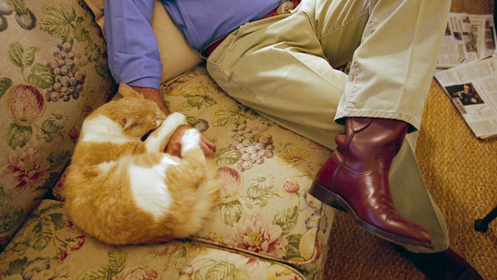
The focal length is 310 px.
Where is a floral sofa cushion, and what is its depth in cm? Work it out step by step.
Location: (256, 178)
Edges: (182, 78), (321, 271)
Size in the image = sqrt((321 - 182)^2 + (271 - 78)^2) = 238 px
True size: about 55.1 cm
Depth = focal length * true size / size in the image = 310 * 55.1 / 238 = 71.8 cm
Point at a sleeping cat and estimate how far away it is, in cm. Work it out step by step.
Location: (137, 176)
Edges: (84, 124), (197, 230)
Size in the image = sqrt((197 - 84)^2 + (230 - 124)^2) = 155 px
True size: about 35.4 cm
Depth = focal length * true size / size in the image = 310 * 35.4 / 155 = 70.8 cm
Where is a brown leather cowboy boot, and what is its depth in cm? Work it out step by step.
Location: (367, 180)
Edges: (347, 118), (391, 241)
Size in the image = sqrt((391 - 347)^2 + (241 - 118)^2) = 131 px
True size: about 26.7 cm
Depth = focal length * true size / size in the image = 310 * 26.7 / 131 = 63.2 cm
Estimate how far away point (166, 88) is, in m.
0.935
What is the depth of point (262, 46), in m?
0.830
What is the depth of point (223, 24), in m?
0.871
